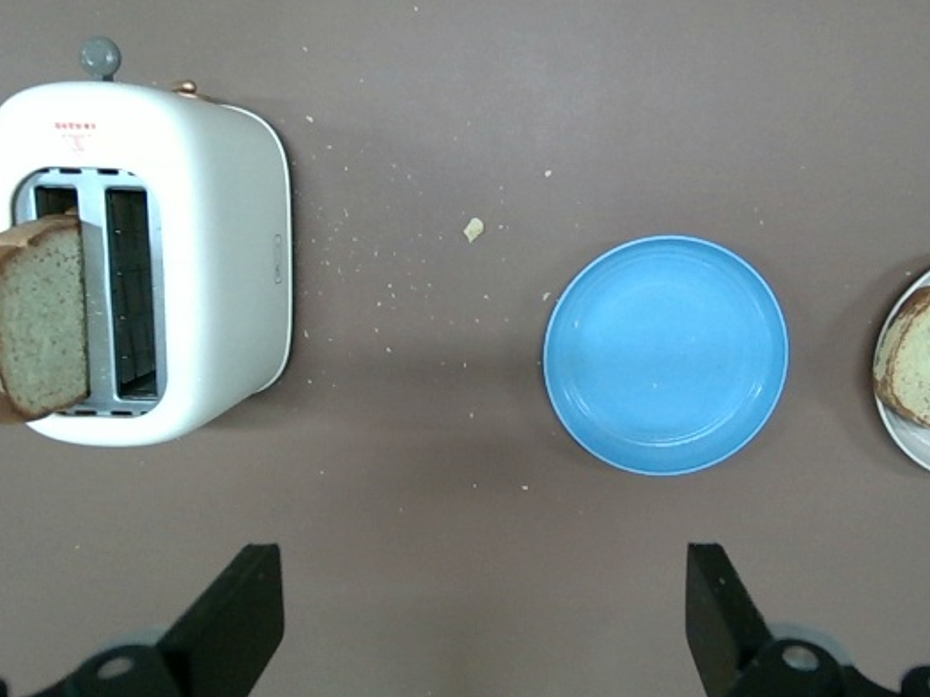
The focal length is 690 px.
how far left-right is the white toaster at (172, 176) relative to the hand
Give it in cm. Round it.
=> Close to 20 cm to the left.
how far left-right is the slice at (22, 318) relative to the hand
Give it in cm. Round it.
=> Close to 26 cm to the left.
how far left-right is the blue plate at (668, 334) relative to the hand
Give it in cm. Round it.
=> Close to 12 cm to the right.
How much farther forward along the gripper's axis is the slice at (22, 318) than the fingertips (cm)? Round it.
=> That'd be 20 cm.
